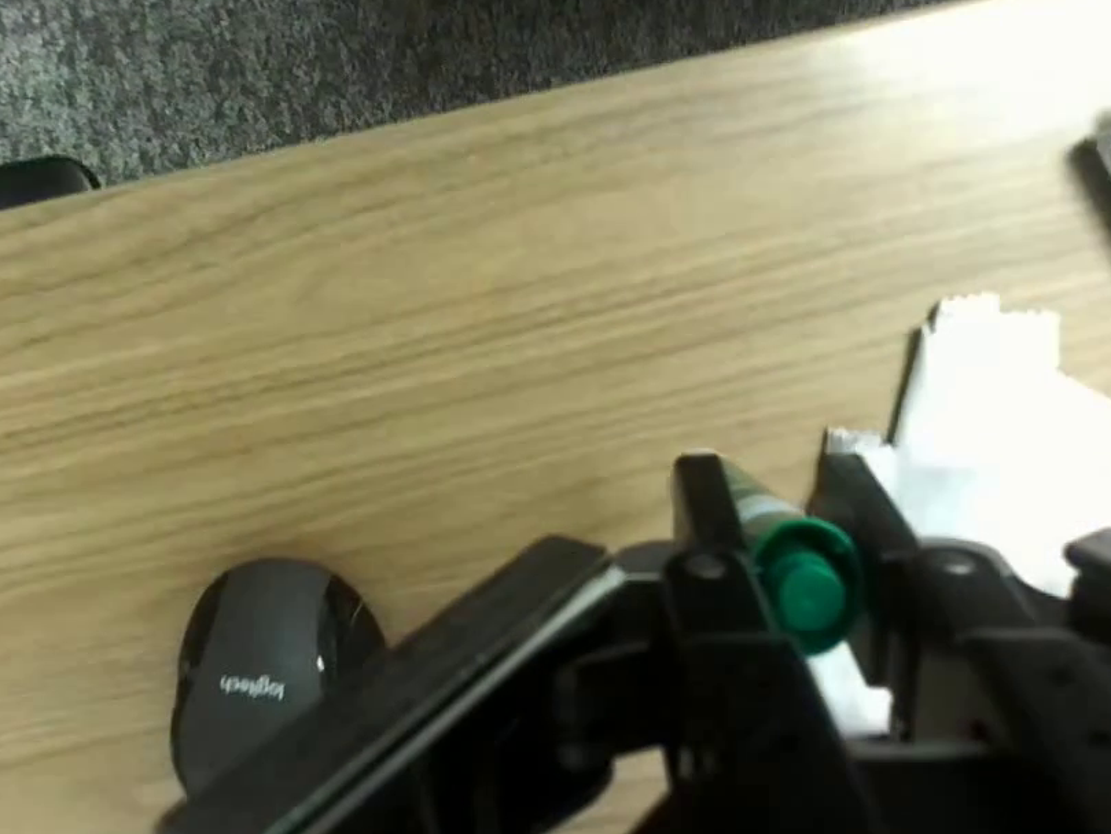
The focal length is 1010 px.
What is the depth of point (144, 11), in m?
0.982
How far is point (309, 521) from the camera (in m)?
0.331
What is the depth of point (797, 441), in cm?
31.6
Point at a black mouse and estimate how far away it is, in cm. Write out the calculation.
Pixel: (283, 632)
Opposite edges: (173, 709), (345, 582)
Apparent size = √((345 − 173)² + (709 − 582)²) = 214 px
Physical size ≈ 6.4 cm
Depth = focal length × physical size ÷ apparent size = 1010 × 6.4 ÷ 214 = 30.2 cm
